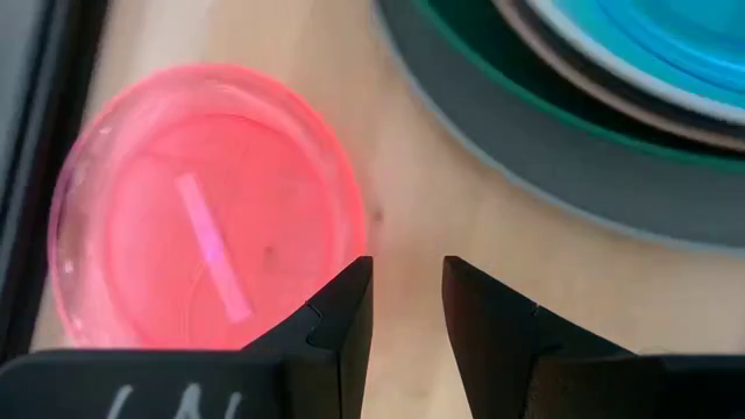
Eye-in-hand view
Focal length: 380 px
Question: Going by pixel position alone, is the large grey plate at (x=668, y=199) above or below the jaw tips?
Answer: above

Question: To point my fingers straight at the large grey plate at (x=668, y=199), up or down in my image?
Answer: up

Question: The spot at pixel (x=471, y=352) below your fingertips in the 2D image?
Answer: yes

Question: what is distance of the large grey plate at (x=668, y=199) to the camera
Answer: 11.5 cm

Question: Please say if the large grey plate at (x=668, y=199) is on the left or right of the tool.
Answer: right

